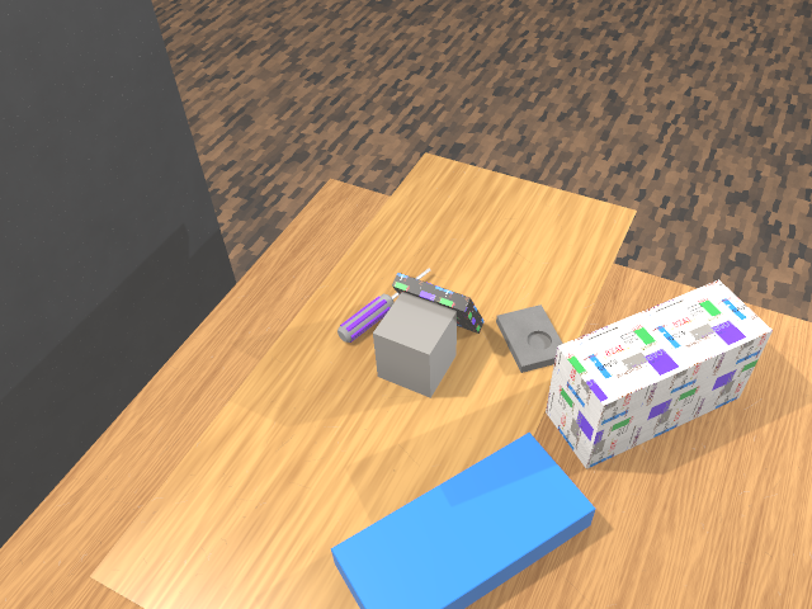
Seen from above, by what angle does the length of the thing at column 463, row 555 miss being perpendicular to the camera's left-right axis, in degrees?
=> 61
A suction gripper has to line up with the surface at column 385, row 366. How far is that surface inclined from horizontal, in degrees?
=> 90
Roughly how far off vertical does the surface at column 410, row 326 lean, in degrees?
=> 90
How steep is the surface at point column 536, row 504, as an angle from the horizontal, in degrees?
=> 0
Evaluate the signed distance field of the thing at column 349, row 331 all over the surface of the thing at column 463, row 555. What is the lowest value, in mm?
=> 212
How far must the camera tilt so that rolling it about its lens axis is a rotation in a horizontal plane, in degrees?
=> 42
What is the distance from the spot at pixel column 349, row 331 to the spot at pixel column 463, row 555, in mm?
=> 287
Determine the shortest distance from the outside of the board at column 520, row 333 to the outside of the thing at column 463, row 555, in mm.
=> 95
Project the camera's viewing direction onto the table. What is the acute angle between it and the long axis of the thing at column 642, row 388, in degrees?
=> 68
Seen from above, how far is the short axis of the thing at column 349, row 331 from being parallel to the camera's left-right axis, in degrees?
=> 47
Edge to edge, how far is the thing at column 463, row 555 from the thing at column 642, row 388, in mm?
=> 35
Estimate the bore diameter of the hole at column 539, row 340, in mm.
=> 27
